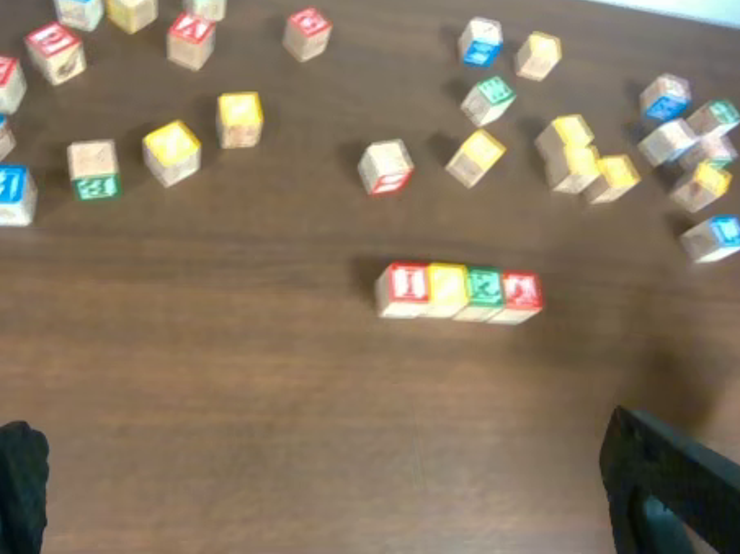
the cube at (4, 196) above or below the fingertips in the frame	above
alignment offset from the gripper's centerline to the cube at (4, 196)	205 mm left / 46 mm down
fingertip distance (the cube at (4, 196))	339 mm
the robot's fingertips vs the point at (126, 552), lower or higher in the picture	higher
